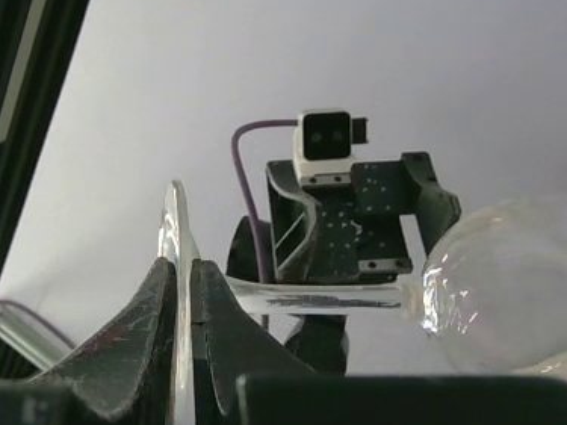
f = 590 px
> Tell me the distance from the viewpoint to the spot at pixel (398, 85). Report lengths in millimeters. Leave out the unit.
669
> How far does the camera sit from the spot at pixel (154, 313) (millimeters)? Leave out the unit.
101
> Tell me how far it is between the spot at pixel (348, 108) and the spot at pixel (419, 64). Report lengths in millimeters. Leave out the unit.
91
> In the actual world, the spot at pixel (154, 313) is how far from the spot at pixel (159, 130) (millimeters)? Leave out the unit.
716
> Give me the depth of the spot at pixel (348, 108). Report lengths in millimeters. Leave out the unit.
695
> Of the spot at pixel (419, 64) and the spot at pixel (159, 130), which has the smaller depth?
spot at pixel (419, 64)
> depth of the spot at pixel (374, 366)
Report lengths in millimeters. Leave out the unit.
799
